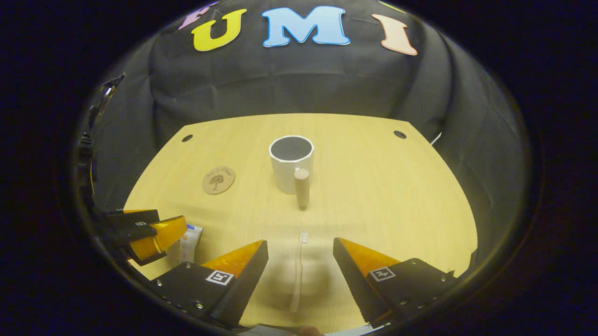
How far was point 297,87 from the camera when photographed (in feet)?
1.731

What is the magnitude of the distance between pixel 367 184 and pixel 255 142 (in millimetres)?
351

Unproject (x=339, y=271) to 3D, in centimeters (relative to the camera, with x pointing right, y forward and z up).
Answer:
(6.3, 18.6, -18.3)

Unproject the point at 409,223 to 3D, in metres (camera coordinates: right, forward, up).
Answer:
(0.229, 0.232, -0.123)

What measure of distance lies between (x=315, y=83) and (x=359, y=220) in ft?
1.868

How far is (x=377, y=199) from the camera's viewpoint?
285 mm

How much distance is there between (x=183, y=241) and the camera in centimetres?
18.9

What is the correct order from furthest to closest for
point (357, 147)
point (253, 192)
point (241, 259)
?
point (357, 147) → point (253, 192) → point (241, 259)

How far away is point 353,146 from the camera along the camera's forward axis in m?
0.423

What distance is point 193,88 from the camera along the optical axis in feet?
1.653

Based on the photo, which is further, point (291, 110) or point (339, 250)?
point (291, 110)

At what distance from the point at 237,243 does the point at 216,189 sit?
0.515ft

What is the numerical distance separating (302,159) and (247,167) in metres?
0.185

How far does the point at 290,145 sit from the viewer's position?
0.297 meters

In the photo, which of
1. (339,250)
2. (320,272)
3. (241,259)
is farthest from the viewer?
(320,272)

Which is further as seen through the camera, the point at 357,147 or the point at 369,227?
the point at 357,147

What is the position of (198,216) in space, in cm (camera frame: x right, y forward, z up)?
(-22.2, 25.9, -11.1)

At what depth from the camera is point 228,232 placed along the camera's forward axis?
240 mm

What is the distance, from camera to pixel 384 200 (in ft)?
0.922

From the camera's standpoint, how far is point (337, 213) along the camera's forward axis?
270mm

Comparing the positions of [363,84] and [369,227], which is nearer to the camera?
[369,227]

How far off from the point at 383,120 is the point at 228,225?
2.348 feet

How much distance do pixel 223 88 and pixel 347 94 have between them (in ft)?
1.845
